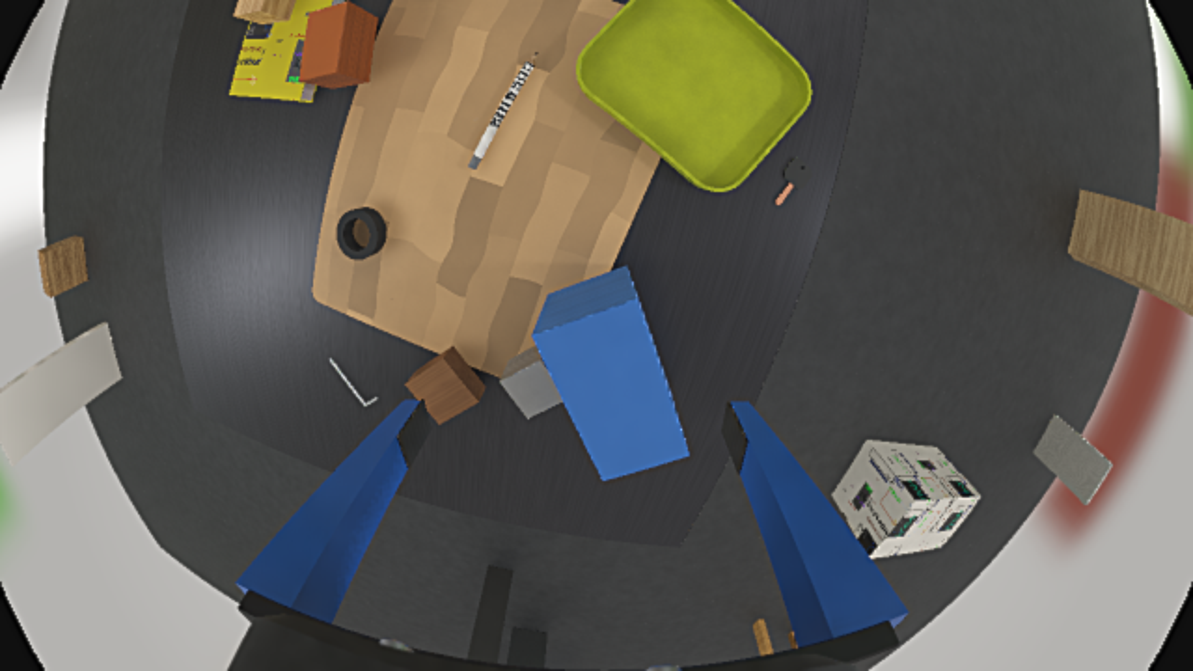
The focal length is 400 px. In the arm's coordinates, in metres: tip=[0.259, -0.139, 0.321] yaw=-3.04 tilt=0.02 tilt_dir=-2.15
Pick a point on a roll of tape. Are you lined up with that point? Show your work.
Roll of tape: pixel (349, 233)
Where the gripper would land: (589, 255)
Gap right in the picture ≈ -0.236 m
Gap up in the picture ≈ 0.035 m
Picture right, in the arm's axes = (cos(yaw), sin(yaw)) = (cos(-3.04), sin(-3.04)) = (-0.995, -0.101)
Picture up, in the arm's axes = (-sin(yaw), cos(yaw)) = (0.101, -0.995)
Move = gap right × picture right + gap up × picture up = -0.236 × (-0.995, -0.101) + 0.035 × (0.101, -0.995) = (0.238, -0.011) m
Goal = tip + move = (0.259, -0.139) + (0.238, -0.011) = (0.497, -0.150) m
Length of the move = √(0.238² + (-0.011)²) = 0.238 m
Lined up (within 0.02 m)? 0.238 ≥ 0.02, so no
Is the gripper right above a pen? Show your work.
Pen: pixel (502, 112)
Where the gripper would land: (589, 255)
Gap right in the picture ≈ -0.071 m
Gap up in the picture ≈ 0.130 m
Picture right, in the arm's axes = (cos(yaw), sin(yaw)) = (cos(-3.04), sin(-3.04)) = (-0.995, -0.101)
Picture up, in the arm's axes = (-sin(yaw), cos(yaw)) = (0.101, -0.995)
Move = gap right × picture right + gap up × picture up = -0.071 × (-0.995, -0.101) + 0.130 × (0.101, -0.995) = (0.084, -0.122) m
Goal = tip + move = (0.259, -0.139) + (0.084, -0.122) = (0.343, -0.261) m
Length of the move = √(0.084² + (-0.122)²) = 0.148 m
Lined up (within 0.02 m)? 0.148 ≥ 0.02, so no
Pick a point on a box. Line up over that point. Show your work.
Box: pixel (610, 373)
Where the gripper would land: (589, 255)
Gap right in the picture ≈ 0.016 m
Gap up in the picture ≈ -0.066 m
Picture right, in the arm's axes = (cos(yaw), sin(yaw)) = (cos(-3.04), sin(-3.04)) = (-0.995, -0.101)
Picture up, in the arm's axes = (-sin(yaw), cos(yaw)) = (0.101, -0.995)
Move = gap right × picture right + gap up × picture up = 0.016 × (-0.995, -0.101) + (-0.066) × (0.101, -0.995) = (-0.023, 0.064) m
Goal = tip + move = (0.259, -0.139) + (-0.023, 0.064) = (0.236, -0.075) m
Length of the move = √((-0.023)² + 0.064²) = 0.068 m
Lined up to begin with (within 0.02 m)? 0.068 ≥ 0.02, so no
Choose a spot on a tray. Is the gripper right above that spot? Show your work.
Tray: pixel (696, 86)
Where the gripper would land: (589, 255)
Gap right in the picture ≈ 0.094 m
Gap up in the picture ≈ 0.153 m
Picture right, in the arm's axes = (cos(yaw), sin(yaw)) = (cos(-3.04), sin(-3.04)) = (-0.995, -0.101)
Picture up, in the arm's axes = (-sin(yaw), cos(yaw)) = (0.101, -0.995)
Move = gap right × picture right + gap up × picture up = 0.094 × (-0.995, -0.101) + 0.153 × (0.101, -0.995) = (-0.078, -0.162) m
Goal = tip + move = (0.259, -0.139) + (-0.078, -0.162) = (0.181, -0.301) m
Length of the move = √((-0.078)² + (-0.162)²) = 0.180 m
Lined up (within 0.02 m)? 0.180 ≥ 0.02, so no
